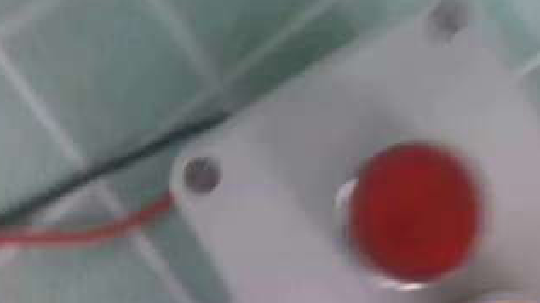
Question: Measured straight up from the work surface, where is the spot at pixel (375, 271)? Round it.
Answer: 7 centimetres.

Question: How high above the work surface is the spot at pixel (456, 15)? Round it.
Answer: 6 centimetres.

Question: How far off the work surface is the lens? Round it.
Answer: 27 centimetres.

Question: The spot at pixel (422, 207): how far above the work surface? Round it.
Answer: 8 centimetres.

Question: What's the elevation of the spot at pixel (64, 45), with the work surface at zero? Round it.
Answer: 0 centimetres.

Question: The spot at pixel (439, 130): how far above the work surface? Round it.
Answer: 6 centimetres.

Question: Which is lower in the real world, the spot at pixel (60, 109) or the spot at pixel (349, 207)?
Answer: The spot at pixel (60, 109).

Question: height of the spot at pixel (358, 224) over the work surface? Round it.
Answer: 8 centimetres.

